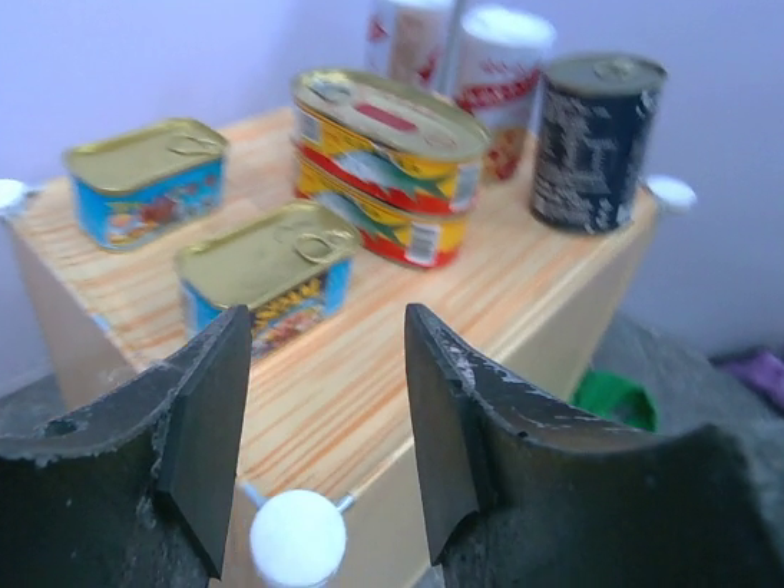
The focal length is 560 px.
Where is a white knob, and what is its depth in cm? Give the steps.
Position in the image: (298, 534)
Edges: (250, 538), (346, 538)
Size in the image = 346 − 250 = 96 px
Real size ≈ 3.6 cm
Depth = focal length × real size / size in the image = 560 × 3.6 / 96 = 21.0 cm
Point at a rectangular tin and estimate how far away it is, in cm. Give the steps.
Position in the image: (283, 266)
Edges: (184, 319), (361, 243)
Size in the image = √((361 − 184)² + (319 − 243)²) = 193 px
Real size ≈ 10.1 cm
Depth = focal length × real size / size in the image = 560 × 10.1 / 193 = 29.3 cm
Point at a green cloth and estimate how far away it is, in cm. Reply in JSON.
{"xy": [606, 395], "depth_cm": 65.2}
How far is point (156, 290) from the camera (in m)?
0.321
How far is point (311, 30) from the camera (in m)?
0.692
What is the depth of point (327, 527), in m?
0.213
